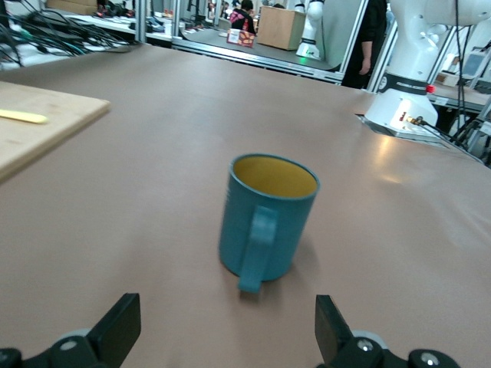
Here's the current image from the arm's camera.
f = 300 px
(1) Does the cutting board located at (24, 141) lie closer than 500 mm to the tips of the claw? (Y/N)
Solution: Y
(2) Tell me the along-axis distance from the gripper's tips to the cup located at (265, 245). Answer in millimetres. Answer in a sentence.
Solution: In the gripper's forward direction, the gap from the tips to the cup located at (265, 245) measures 57 mm.
(3) How far do you have to raise or lower the gripper, in its own frame, to point straight at the cup located at (265, 245)? Answer in millimetres. Answer in a sentence.
Solution: Relative to where the jaws point in the wrist view, the cup located at (265, 245) is 14 mm up.
(4) am i left of the cup located at (265, 245)
(Y/N)
Solution: Y
